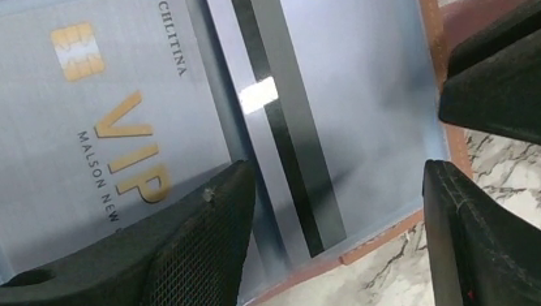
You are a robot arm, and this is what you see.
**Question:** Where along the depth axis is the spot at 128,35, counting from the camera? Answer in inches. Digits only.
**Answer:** 5.2

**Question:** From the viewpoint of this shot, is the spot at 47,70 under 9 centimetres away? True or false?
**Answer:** False.

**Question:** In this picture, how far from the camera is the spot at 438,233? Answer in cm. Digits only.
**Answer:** 11.8

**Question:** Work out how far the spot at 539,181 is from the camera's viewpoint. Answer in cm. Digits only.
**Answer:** 22.8

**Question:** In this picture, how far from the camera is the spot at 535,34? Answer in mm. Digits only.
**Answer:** 130

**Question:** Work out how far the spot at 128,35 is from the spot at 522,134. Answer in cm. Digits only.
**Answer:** 10.2

